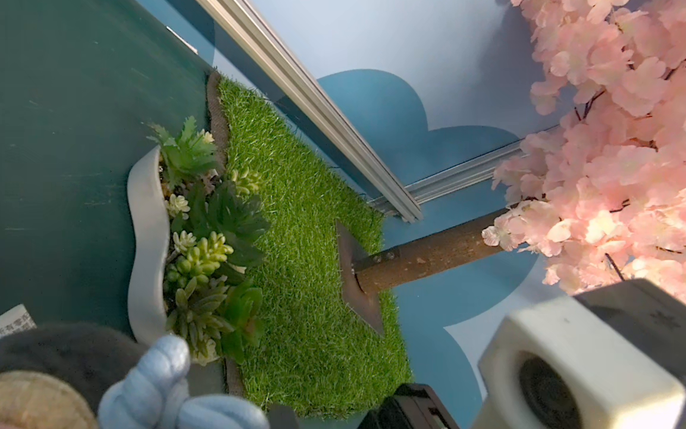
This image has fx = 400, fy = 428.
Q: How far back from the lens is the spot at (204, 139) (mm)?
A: 266 mm.
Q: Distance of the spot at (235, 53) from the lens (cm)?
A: 40.9 cm.
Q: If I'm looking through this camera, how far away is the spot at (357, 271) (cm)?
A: 61.6 cm.
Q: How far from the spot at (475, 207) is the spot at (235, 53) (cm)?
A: 52.4 cm.
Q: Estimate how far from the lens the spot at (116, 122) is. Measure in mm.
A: 269 mm.
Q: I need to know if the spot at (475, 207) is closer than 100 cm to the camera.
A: Yes.
